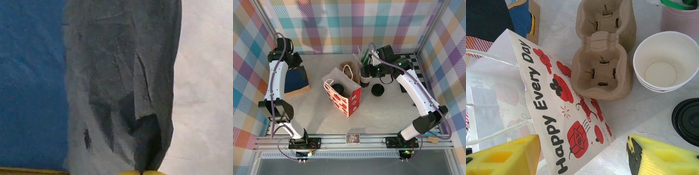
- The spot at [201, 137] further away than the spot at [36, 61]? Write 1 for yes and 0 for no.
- 1
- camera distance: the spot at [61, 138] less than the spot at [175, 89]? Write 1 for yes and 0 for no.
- 1
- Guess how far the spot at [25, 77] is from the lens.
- 311 millimeters
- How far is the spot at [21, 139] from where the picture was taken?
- 306 millimeters
